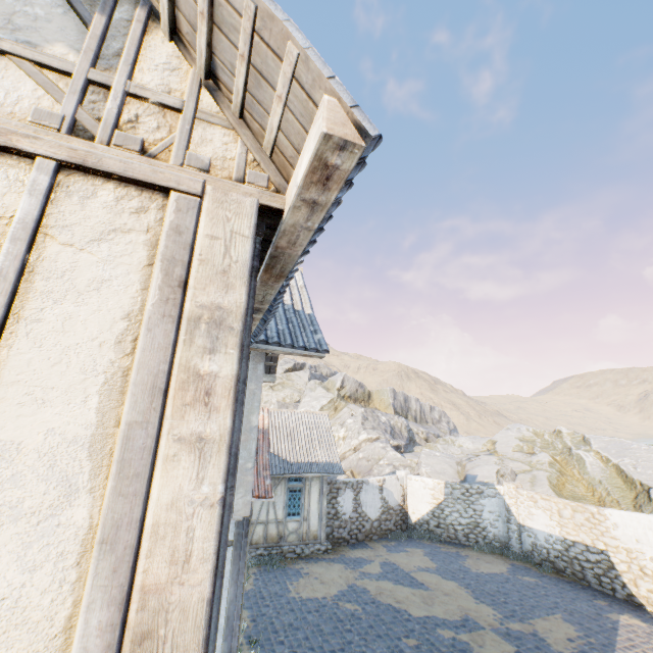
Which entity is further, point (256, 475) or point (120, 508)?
point (256, 475)

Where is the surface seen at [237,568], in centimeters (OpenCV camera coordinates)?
(-162, 439, 591)

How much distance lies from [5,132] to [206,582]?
8.26 feet

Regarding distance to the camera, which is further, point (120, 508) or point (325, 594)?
point (325, 594)

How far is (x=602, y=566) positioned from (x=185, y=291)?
60.4 ft

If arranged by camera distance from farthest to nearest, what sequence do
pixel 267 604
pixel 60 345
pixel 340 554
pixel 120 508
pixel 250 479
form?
pixel 340 554 → pixel 267 604 → pixel 250 479 → pixel 60 345 → pixel 120 508

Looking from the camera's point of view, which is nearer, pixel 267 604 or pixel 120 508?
pixel 120 508

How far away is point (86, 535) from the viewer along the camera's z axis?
1451mm

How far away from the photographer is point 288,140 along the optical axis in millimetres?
2221

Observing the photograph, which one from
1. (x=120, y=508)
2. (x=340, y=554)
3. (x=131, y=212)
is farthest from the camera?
(x=340, y=554)

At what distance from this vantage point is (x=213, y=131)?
2367 mm

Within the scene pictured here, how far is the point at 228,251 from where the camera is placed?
2.04 m

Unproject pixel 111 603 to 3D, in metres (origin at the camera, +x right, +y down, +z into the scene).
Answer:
(-0.92, 1.18, 1.39)

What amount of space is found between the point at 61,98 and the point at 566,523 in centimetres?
1964

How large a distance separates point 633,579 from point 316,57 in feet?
60.0

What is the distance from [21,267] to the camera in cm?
160

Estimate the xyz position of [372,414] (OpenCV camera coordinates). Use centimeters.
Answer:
(478, 909, 3362)

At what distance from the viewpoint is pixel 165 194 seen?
2.00 m

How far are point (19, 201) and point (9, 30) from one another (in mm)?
1296

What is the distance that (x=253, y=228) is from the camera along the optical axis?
2.15 meters

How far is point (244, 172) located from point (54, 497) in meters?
2.17

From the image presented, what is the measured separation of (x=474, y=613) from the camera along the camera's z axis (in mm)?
10578

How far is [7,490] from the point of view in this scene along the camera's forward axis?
4.59 ft
